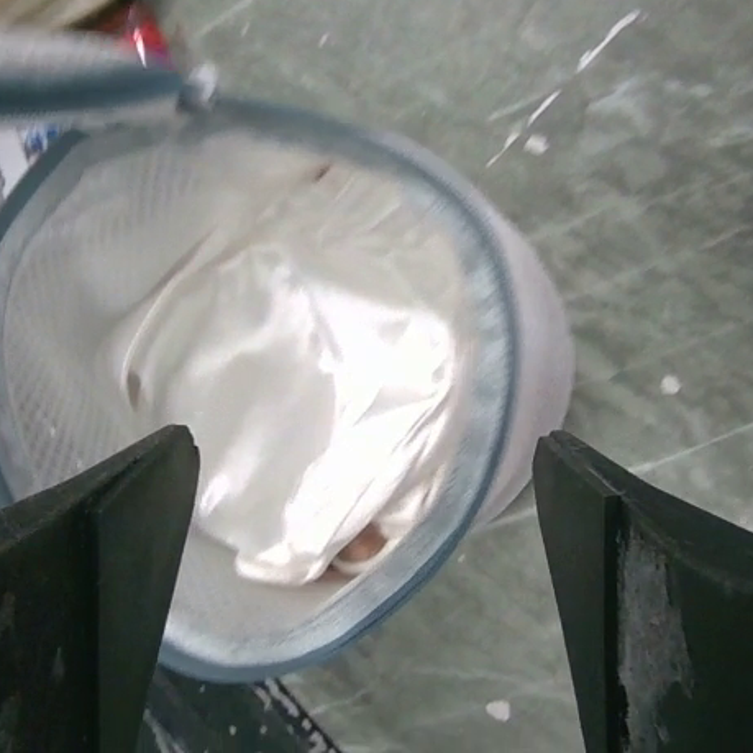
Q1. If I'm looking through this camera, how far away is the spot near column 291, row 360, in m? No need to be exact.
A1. 0.24

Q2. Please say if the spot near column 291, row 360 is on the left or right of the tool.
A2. left

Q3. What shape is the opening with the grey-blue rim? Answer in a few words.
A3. Round, roughly a circle.

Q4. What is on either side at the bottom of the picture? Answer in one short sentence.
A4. Those are the dark, worn jaws of the gripper.

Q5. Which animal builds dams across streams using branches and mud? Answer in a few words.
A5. The beaver.

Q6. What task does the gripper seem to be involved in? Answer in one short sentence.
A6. It seems to be putting laundry into a mesh bag or taking it out.

